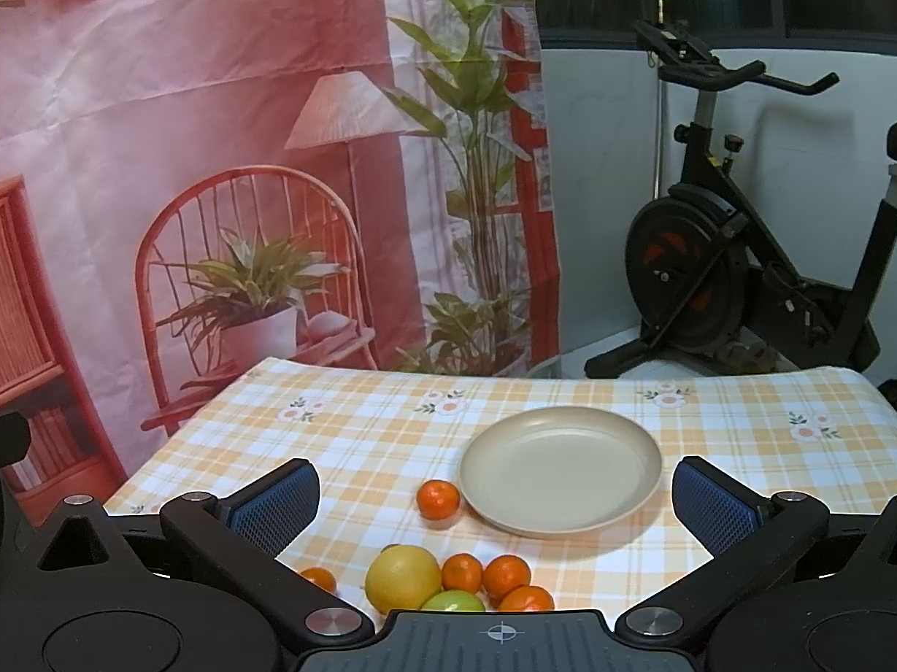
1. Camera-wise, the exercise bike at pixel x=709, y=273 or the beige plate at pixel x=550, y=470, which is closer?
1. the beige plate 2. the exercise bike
1.
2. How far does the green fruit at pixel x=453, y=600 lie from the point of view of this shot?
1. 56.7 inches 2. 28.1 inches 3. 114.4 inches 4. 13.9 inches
4.
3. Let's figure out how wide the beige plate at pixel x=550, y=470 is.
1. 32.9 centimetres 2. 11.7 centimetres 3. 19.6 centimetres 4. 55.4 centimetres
3.
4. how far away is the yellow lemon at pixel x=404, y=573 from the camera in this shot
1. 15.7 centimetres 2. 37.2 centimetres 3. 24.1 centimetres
2.
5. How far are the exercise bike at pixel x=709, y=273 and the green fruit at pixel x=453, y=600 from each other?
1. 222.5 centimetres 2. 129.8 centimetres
2.
